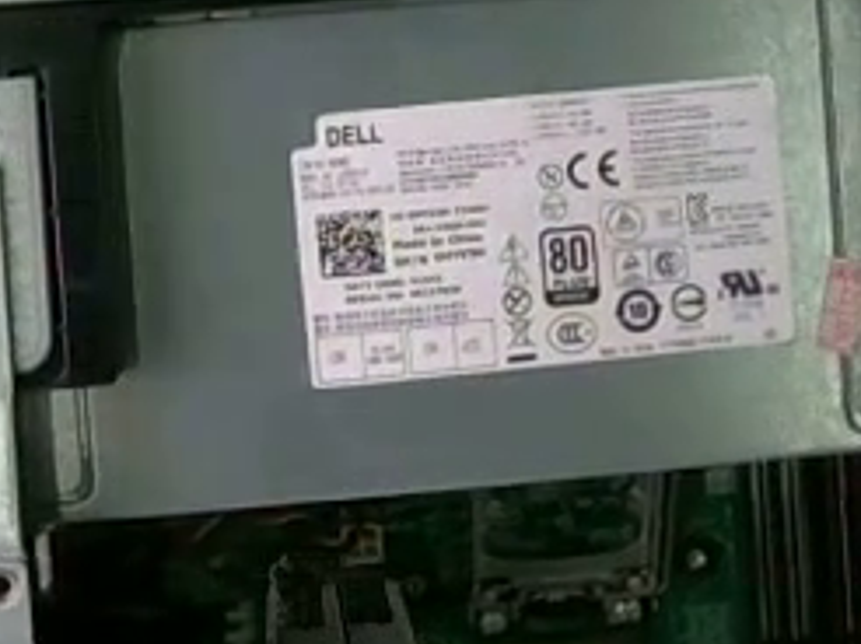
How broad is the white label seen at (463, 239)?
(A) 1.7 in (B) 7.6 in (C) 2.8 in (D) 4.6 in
A
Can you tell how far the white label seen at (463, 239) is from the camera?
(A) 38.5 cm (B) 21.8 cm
B
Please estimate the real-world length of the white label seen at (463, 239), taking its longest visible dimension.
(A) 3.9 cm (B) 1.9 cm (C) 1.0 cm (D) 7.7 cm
D
